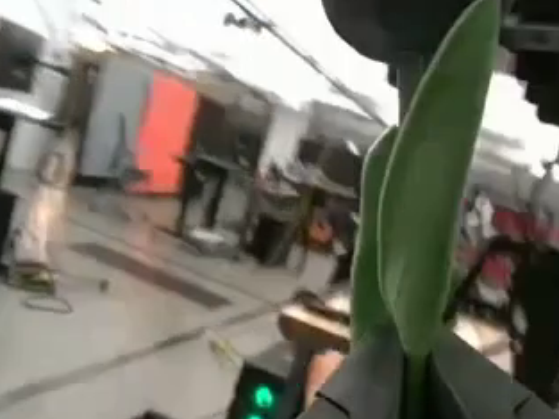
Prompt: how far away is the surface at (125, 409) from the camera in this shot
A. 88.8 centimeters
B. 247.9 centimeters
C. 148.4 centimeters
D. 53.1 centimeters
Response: B. 247.9 centimeters

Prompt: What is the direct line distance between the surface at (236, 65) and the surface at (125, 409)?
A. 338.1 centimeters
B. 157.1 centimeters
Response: A. 338.1 centimeters

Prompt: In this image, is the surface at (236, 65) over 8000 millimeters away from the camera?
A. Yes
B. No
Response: B. No

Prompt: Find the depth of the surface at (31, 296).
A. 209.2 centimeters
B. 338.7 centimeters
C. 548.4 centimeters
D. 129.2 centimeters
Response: B. 338.7 centimeters

